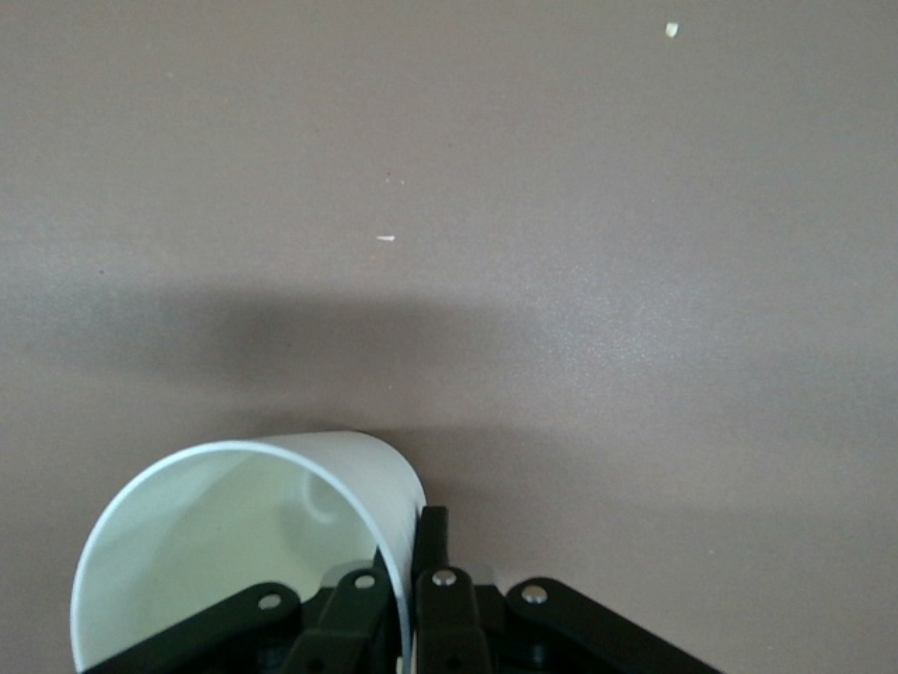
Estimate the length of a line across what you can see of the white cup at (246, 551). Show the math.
Real size: about 7.6 cm
Endpoints: (82, 553), (412, 549)
Size in the image = sqrt((412 - 82)^2 + (553 - 549)^2) = 330 px
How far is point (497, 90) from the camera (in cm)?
19.3
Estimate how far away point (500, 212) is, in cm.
19.4
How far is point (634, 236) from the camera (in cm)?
19.4
